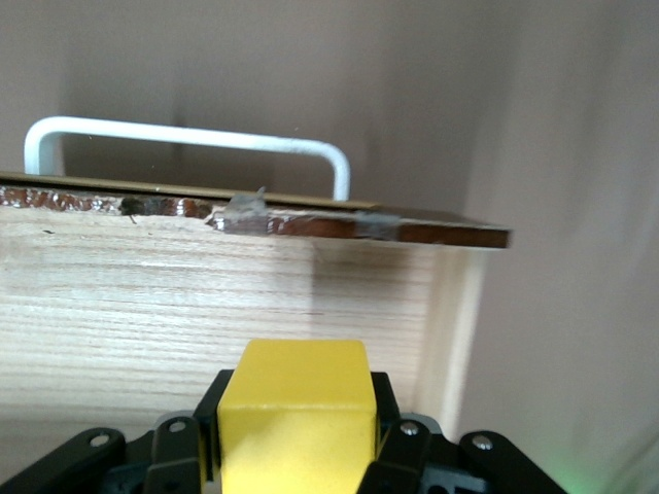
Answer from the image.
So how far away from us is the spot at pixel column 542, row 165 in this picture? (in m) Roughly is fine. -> 0.37 metres.
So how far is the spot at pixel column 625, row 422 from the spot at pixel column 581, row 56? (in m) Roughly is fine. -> 0.41 metres.
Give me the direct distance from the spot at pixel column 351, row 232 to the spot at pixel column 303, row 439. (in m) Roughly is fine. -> 0.09 metres.
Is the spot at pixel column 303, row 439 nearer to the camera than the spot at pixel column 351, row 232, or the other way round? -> The spot at pixel column 303, row 439.
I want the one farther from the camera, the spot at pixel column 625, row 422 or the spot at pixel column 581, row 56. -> The spot at pixel column 625, row 422.
